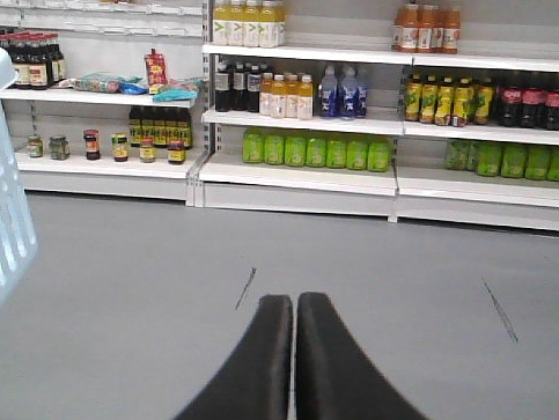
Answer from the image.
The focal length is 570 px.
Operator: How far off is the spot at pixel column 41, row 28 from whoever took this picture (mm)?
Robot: ~2800 millimetres.
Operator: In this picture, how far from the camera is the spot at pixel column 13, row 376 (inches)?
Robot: ~60.3 inches.
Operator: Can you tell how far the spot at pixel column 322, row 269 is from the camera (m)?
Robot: ~2.124 metres.
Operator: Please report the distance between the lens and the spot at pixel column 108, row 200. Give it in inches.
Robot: ~104.7 inches.
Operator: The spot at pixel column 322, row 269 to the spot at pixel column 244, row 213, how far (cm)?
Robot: ~58.3 centimetres.
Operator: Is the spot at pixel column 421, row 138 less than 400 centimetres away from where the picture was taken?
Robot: Yes.
